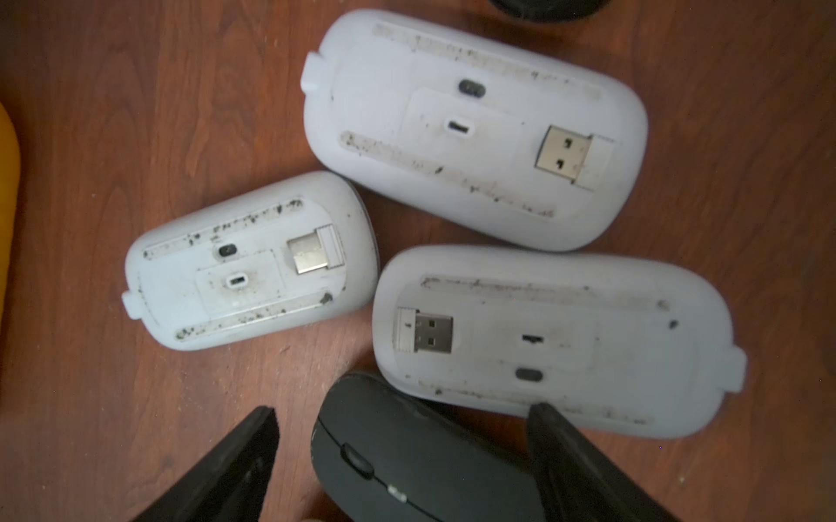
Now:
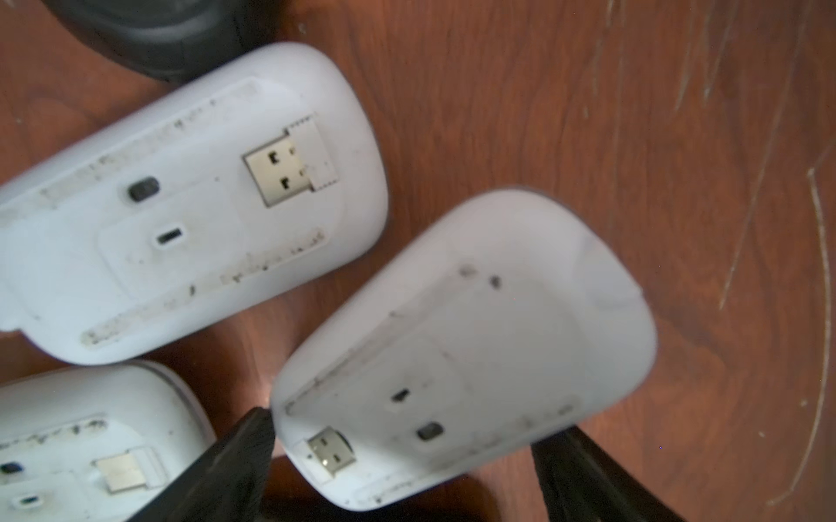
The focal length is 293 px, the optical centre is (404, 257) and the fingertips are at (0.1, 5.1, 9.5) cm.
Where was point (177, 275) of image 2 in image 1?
[439, 153]
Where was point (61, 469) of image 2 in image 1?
[264, 248]
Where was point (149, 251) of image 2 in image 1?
[438, 124]
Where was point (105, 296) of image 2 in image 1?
[384, 123]
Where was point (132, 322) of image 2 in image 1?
[383, 153]
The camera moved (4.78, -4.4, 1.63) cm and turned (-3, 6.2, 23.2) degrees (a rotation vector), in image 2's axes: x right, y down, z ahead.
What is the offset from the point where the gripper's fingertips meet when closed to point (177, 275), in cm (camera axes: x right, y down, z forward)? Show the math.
Same point in image 1: (439, 153)
Lens distortion: small
Corrected for the turn = (439, 153) rotated by (3, -6.2, -23.2) degrees = (361, 137)
Parallax in x = 361 - 177 = 184 px
Pixels from centre = 361 - 404 = -43 px
Depth = (focal length * move right - pixels from centre * move ahead) / parallax = (293 * 4.78 - (-43) * 1.63) / 184 = (1400.54 - (-70.09)) / 184 = 1470.63 / 184 = 8.0 cm
Right of the camera = (x - centre x) * depth / focal length = (177 - 404) * 8.0 / 293 = -6.2 cm
Down from the camera = (y - centre y) * depth / focal length = (275 - 257) * 8.0 / 293 = 0.5 cm
From the fingertips = (right, down, depth) - fingertips = (-6.2, 0.5, 8.0) - (0.1, 5.1, 9.5) = (-6.3, -4.6, -1.5) cm
Would closing now pinch that exact spot? no
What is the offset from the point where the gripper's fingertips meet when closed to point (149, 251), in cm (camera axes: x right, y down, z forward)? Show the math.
Same point in image 1: (438, 124)
Lens distortion: small
Corrected for the turn = (438, 124) rotated by (3, -6.2, -23.2) degrees = (348, 109)
Parallax in x = 348 - 149 = 199 px
Pixels from centre = 348 - 404 = -56 px
Depth = (focal length * move right - pixels from centre * move ahead) / parallax = (293 * 4.78 - (-56) * 1.63) / 199 = (1400.54 - (-91.28)) / 199 = 1491.82 / 199 = 7.5 cm
Right of the camera = (x - centre x) * depth / focal length = (149 - 404) * 7.5 / 293 = -6.5 cm
Down from the camera = (y - centre y) * depth / focal length = (251 - 257) * 7.5 / 293 = -0.2 cm
From the fingertips = (right, down, depth) - fingertips = (-6.5, -0.2, 7.5) - (0.1, 5.1, 9.5) = (-6.6, -5.3, -2.0) cm
Would closing now pinch that exact spot? no
